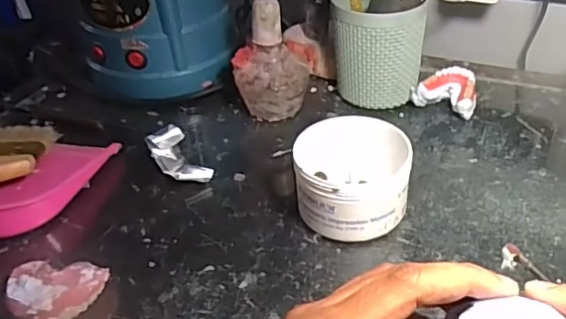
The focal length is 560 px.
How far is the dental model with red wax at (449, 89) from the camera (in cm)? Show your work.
Opposite edges: (410, 96), (476, 96)
Physical size ≈ 7.0 cm
Apparent size = 476 - 410 = 66 px
Depth = focal length × physical size / apparent size = 560 × 7.0 / 66 = 59.4 cm
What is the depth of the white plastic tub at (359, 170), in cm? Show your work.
Opposite edges: (352, 115), (352, 242)
Physical size ≈ 10.2 cm
Apparent size = 242 - 115 = 127 px
Depth = focal length × physical size / apparent size = 560 × 10.2 / 127 = 45.0 cm
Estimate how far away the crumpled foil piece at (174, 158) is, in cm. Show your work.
Opposite edges: (162, 128), (206, 183)
Physical size ≈ 6.4 cm
Apparent size = √((206 - 162)² + (183 - 128)²) = 70 px
Depth = focal length × physical size / apparent size = 560 × 6.4 / 70 = 51.2 cm
